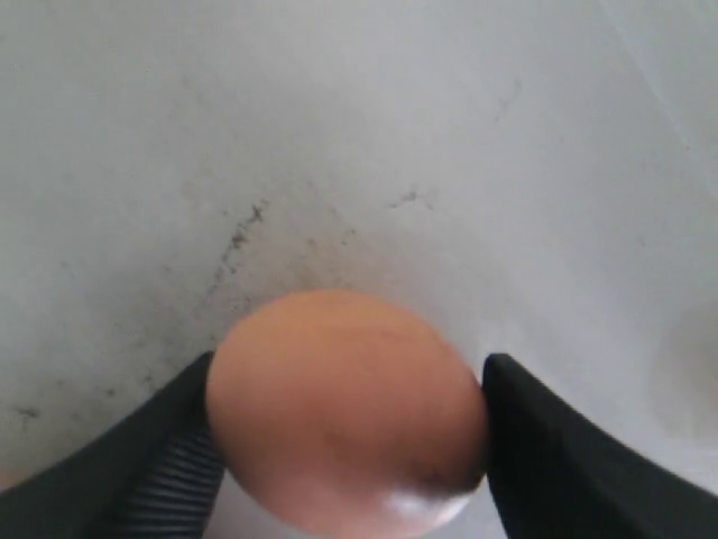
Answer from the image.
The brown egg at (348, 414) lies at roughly 89mm from the camera.
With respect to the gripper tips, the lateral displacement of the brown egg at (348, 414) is 1mm to the left.
